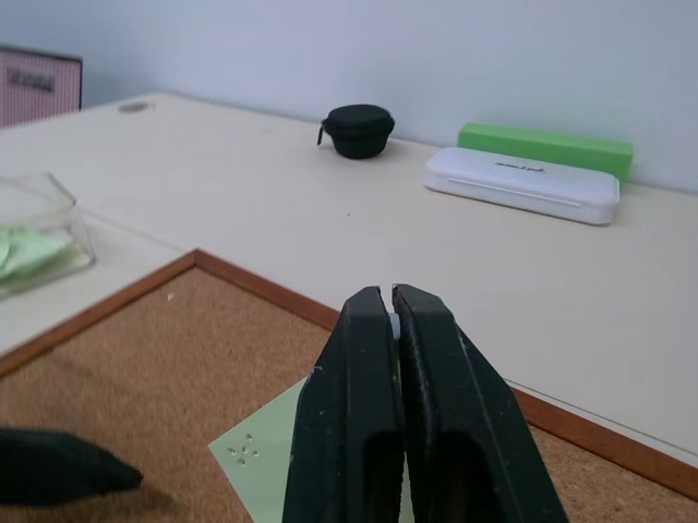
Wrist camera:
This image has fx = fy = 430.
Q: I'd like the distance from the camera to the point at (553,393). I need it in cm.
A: 24.4
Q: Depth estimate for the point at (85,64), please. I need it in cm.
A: 91.1
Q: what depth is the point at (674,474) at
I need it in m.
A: 0.197
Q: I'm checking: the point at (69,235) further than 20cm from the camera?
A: yes
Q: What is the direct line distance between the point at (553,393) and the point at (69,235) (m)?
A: 0.375
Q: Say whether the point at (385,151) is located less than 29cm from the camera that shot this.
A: no
